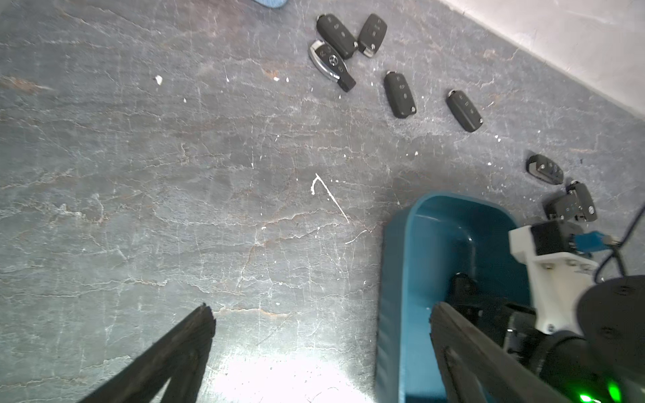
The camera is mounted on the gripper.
To line the gripper up with the black car key at <462, 108>, it needs to move 21.7 cm to the right.
The remaining forward travel before the fingers are even with the black car key at <462, 108> is 30.4 cm.
